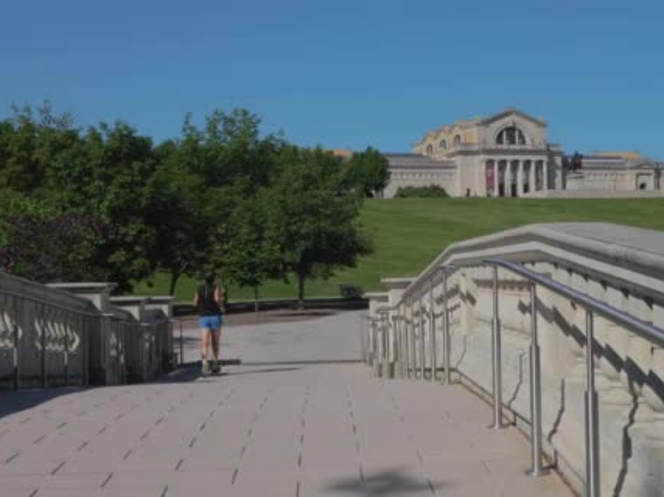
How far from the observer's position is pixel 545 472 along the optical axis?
16.7 feet

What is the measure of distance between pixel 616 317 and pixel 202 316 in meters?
13.5

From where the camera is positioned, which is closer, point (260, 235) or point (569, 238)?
point (569, 238)

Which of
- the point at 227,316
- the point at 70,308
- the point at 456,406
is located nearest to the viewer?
the point at 456,406

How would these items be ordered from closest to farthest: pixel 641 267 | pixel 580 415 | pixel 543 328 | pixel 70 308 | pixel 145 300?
1. pixel 641 267
2. pixel 580 415
3. pixel 543 328
4. pixel 70 308
5. pixel 145 300

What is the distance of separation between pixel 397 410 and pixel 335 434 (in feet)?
3.55

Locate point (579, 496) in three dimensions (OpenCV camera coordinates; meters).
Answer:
(1.11, 1.12, 4.61)

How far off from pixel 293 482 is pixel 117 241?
3822 cm

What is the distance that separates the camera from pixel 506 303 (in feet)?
25.3

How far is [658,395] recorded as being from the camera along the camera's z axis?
3.83 metres

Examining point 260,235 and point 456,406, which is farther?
point 260,235

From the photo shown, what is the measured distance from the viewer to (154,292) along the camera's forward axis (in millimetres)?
60115

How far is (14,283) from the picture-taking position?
37.7 ft

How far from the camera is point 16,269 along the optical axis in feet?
88.4

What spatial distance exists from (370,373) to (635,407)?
14.5 m

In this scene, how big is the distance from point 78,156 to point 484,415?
39334 mm

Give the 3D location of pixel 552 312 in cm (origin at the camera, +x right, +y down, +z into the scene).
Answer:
(121, 35, 561)

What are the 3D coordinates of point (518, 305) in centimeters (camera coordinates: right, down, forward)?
(131, 40, 722)

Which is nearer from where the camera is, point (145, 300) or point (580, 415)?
point (580, 415)

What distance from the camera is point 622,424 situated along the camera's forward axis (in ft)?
13.3

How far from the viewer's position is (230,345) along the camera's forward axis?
31.5 m

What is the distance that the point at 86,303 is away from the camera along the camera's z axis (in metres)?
15.1

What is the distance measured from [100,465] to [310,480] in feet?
4.27
